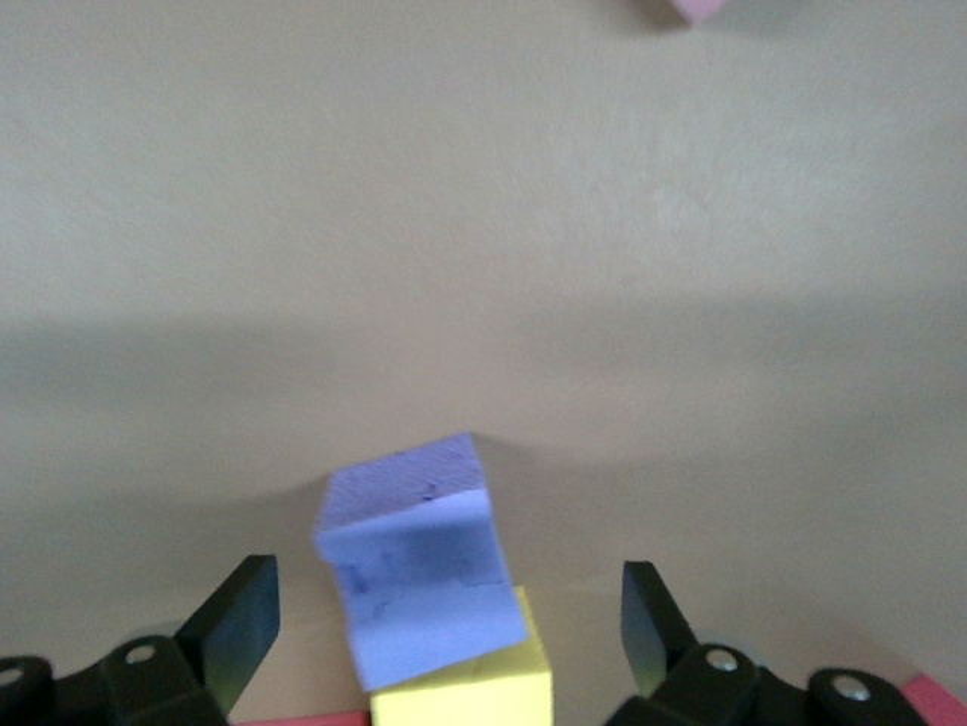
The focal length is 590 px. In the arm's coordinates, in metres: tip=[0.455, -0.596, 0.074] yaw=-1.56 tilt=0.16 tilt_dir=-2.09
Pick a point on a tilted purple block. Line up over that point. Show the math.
Tilted purple block: pixel (411, 563)
Where the gripper would land: (448, 570)
Offset right in the image ≈ -0.011 m
Offset up in the image ≈ 0.003 m
Image right, in the arm's axes = (cos(yaw), sin(yaw)) = (cos(-1.56), sin(-1.56)) = (0.011, -1.000)
Image up, in the arm's axes = (-sin(yaw), cos(yaw)) = (1.000, 0.011)
Move = offset right × image right + offset up × image up = -0.011 × (0.011, -1.000) + 0.003 × (1.000, 0.011) = (0.003, 0.011) m
New position = tip + move = (0.455, -0.596) + (0.003, 0.011) = (0.458, -0.585) m
Distance to move = √(0.003² + 0.011²) = 0.011 m
Lined up to begin with (within 0.02 m)? 0.011 < 0.02, so yes
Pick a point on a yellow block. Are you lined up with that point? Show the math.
Yellow block: pixel (472, 698)
Where the gripper would land: (448, 570)
Offset right in the image ≈ 0.006 m
Offset up in the image ≈ -0.049 m
Image right, in the arm's axes = (cos(yaw), sin(yaw)) = (cos(-1.56), sin(-1.56)) = (0.011, -1.000)
Image up, in the arm's axes = (-sin(yaw), cos(yaw)) = (1.000, 0.011)
Move = offset right × image right + offset up × image up = 0.006 × (0.011, -1.000) + (-0.049) × (1.000, 0.011) = (-0.049, -0.007) m
New position = tip + move = (0.455, -0.596) + (-0.049, -0.007) = (0.406, -0.603) m
Distance to move = √((-0.049)² + (-0.007)²) = 0.049 m
Lined up (within 0.02 m)? 0.049 ≥ 0.02, so no
